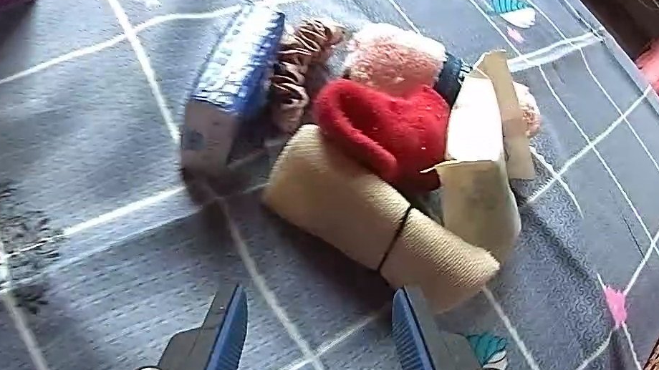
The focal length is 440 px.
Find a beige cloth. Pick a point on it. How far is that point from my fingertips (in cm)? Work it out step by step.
Where the fingertips would meet: pixel (317, 294), depth ≈ 13.1 cm
Beige cloth: pixel (316, 188), depth ≈ 19.3 cm
Forward = object depth - fingertip depth = 19.3 - 13.1 = 6.2 cm
Right of the fingertips ≈ -0.1 cm
Down from the fingertips ≈ -3.1 cm
Total distance = √(forward² + right² + down²) = √(6.2² + (-0.1)² + (-3.1)²) = 6.9 cm
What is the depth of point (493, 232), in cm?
19.8
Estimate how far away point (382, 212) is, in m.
0.18
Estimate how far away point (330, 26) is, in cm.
24.4
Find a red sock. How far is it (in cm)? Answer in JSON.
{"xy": [395, 137], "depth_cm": 19.8}
